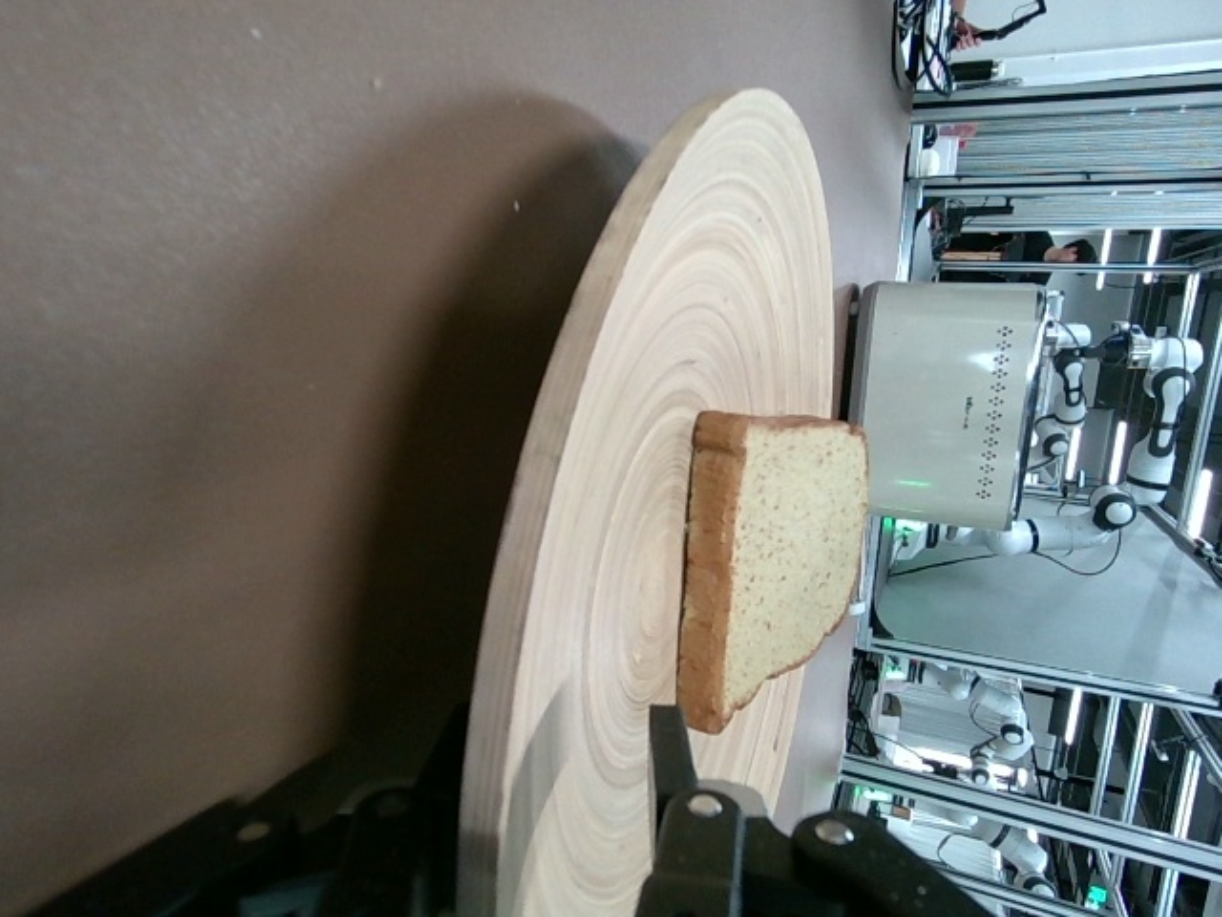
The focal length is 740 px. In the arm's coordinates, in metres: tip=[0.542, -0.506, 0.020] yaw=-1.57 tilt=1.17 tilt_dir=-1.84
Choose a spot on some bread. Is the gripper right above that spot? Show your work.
Bread: pixel (778, 482)
Where the gripper would land: (568, 745)
Offset right in the image ~ 0.118 m
Offset up in the image ~ 0.024 m
Image right, in the arm's axes = (cos(yaw), sin(yaw)) = (cos(-1.57), sin(-1.57)) = (0.001, -1.000)
Image up, in the arm's axes = (-sin(yaw), cos(yaw)) = (1.000, 0.001)
Move = offset right * image right + offset up * image up = 0.118 * (0.001, -1.000) + 0.024 * (1.000, 0.001) = (0.024, -0.118) m
Target = tip + move = (0.542, -0.506) + (0.024, -0.118) = (0.566, -0.624) m
Distance to move = sqrt(0.024**2 + (-0.118)**2) = 0.120 m
Lined up (within 0.02 m)? 0.120 >= 0.02, so no
